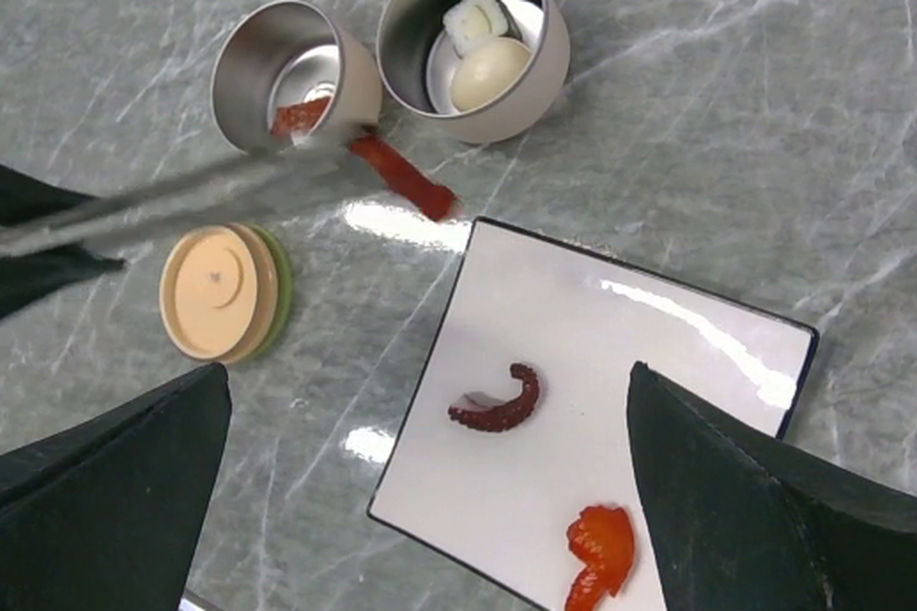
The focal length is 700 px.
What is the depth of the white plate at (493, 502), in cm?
42.6
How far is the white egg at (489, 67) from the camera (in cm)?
44.5
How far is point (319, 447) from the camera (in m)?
0.519
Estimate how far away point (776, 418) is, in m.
0.375
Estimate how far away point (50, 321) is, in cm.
66.4
